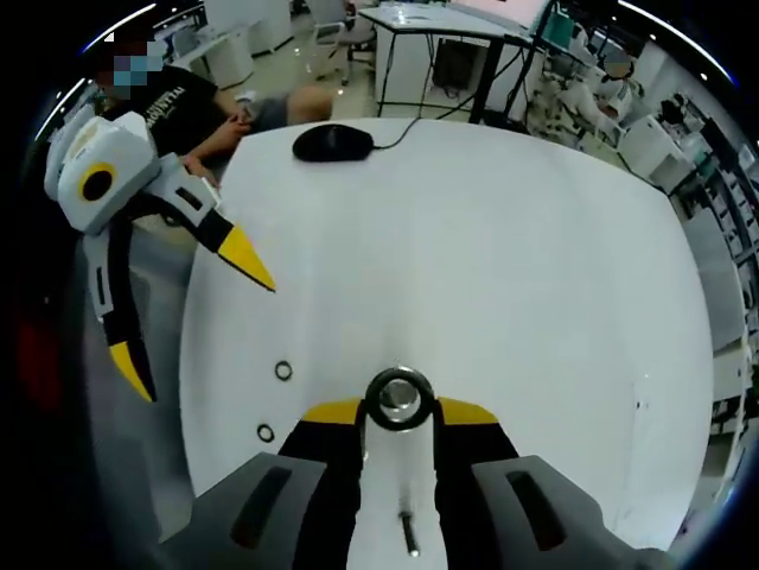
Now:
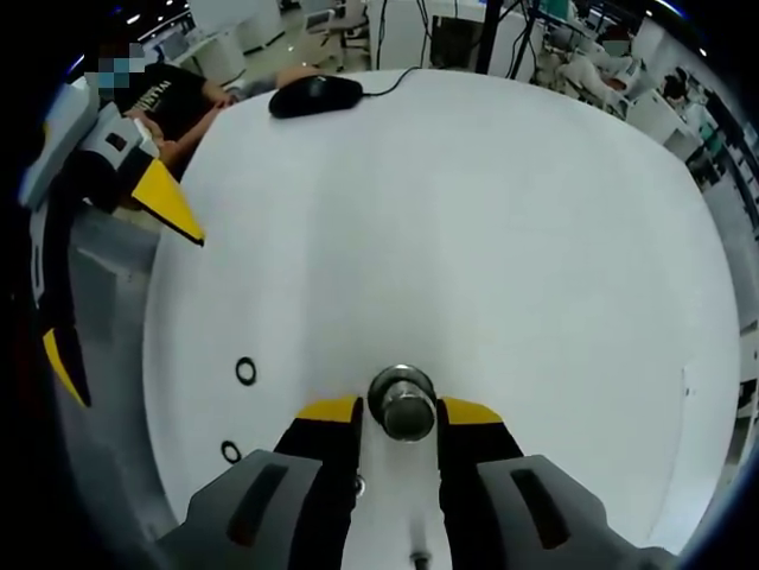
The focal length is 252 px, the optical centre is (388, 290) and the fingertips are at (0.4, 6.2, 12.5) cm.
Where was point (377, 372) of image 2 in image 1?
[379, 371]
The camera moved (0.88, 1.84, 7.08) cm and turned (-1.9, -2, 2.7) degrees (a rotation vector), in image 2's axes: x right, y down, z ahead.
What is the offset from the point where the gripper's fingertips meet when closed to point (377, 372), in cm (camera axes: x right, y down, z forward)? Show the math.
Same point in image 1: (379, 371)
Lens distortion: too large to triangulate
Depth ≈ 14.2 cm
Right of the camera ≈ -0.6 cm
Down from the camera ≈ 4.8 cm
From the fingertips = (right, down, depth) - fingertips = (-0.6, 4.8, 14.2) - (0.4, 6.2, 12.5) = (-1.0, -1.4, 1.7) cm
Is that point where the fingertips would close? no
